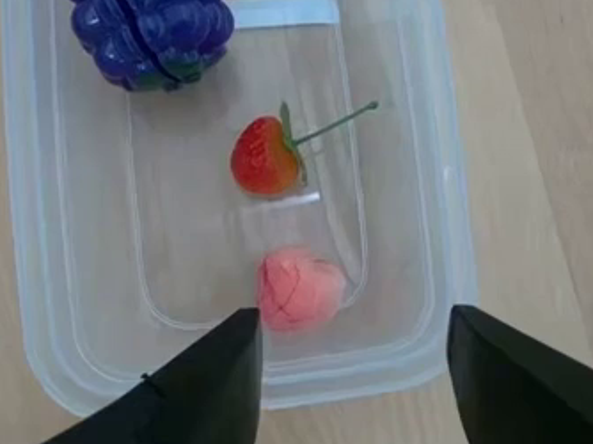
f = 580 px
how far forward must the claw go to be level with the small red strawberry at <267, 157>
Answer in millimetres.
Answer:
Looks like 90 mm.
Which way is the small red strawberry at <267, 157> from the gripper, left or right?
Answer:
left
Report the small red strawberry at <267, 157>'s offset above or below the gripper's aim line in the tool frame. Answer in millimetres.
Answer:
Approximately 12 mm up.
